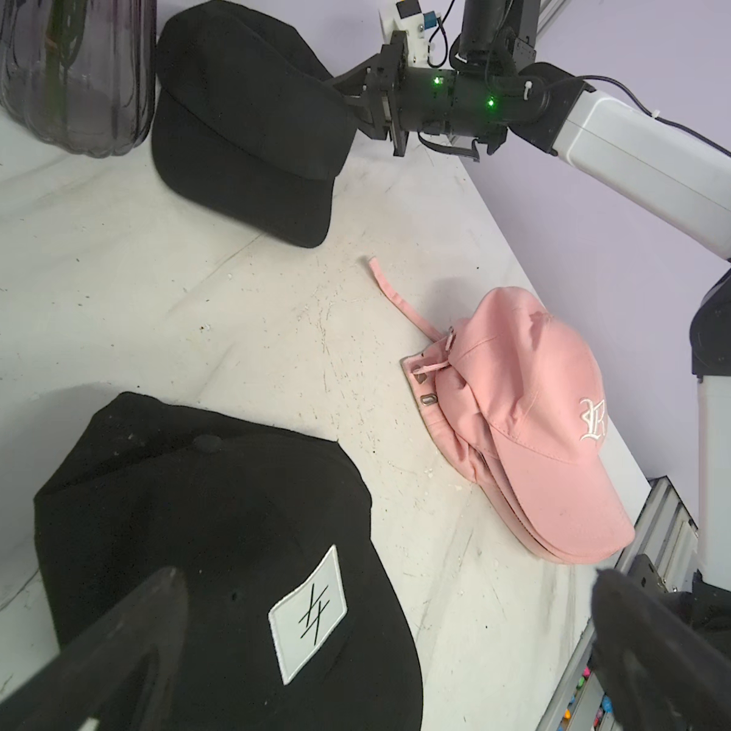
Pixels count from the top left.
Input: the depth at the black fabric at (209, 493)? Write numbers in words.
Output: Twenty centimetres
Input: Could you tell me how far to the left or right the pink LA cap is from the fingers? Write numbers in words.
Output: Twelve centimetres right
Input: Would you say the pink strap at (408, 310) is less than 70 centimetres from the gripper's fingertips?
Output: Yes
Input: For this frame, decide whether the end effector is aligned with the black fabric at (209, 493) to within 5 centimetres.
Output: No
Input: depth from camera for the pink LA cap
Write numbers in words.
Output: Forty centimetres
